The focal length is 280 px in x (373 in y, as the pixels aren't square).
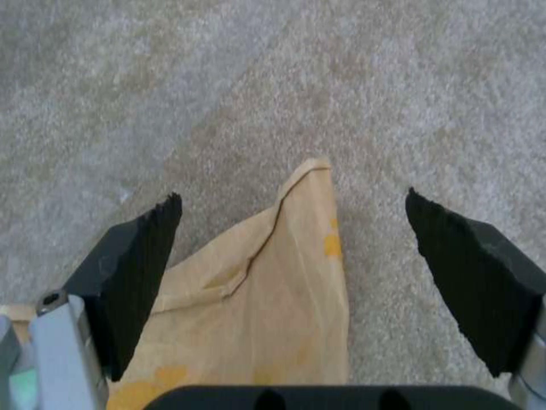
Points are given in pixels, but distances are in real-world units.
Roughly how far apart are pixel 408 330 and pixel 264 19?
23.4 cm

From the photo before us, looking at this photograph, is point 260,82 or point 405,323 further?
point 260,82

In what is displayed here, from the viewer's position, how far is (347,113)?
23.7cm

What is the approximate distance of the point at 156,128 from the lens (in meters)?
0.226

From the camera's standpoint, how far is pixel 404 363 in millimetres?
186

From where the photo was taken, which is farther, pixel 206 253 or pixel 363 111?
pixel 363 111

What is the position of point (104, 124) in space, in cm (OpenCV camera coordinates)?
(-14.0, -5.0, 22.5)

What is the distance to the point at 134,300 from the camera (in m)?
0.087

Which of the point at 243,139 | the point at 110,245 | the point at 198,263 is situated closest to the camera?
the point at 110,245

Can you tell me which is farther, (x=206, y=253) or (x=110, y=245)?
(x=206, y=253)

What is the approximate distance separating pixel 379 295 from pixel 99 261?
177 mm

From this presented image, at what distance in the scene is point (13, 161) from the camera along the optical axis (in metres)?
0.214

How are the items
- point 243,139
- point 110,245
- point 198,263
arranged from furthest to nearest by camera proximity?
point 243,139 > point 198,263 > point 110,245

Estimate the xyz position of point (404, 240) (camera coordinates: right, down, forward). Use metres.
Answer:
(0.099, 0.020, 0.209)

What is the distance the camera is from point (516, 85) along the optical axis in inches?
9.96

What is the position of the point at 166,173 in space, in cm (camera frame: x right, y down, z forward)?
(-8.5, -1.9, 21.6)

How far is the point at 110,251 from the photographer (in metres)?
0.083

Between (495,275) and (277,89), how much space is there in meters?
0.195

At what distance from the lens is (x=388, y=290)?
199 millimetres

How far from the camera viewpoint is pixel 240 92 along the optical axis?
9.39 inches

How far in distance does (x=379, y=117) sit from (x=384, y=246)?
8.7cm

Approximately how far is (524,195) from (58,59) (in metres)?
0.405
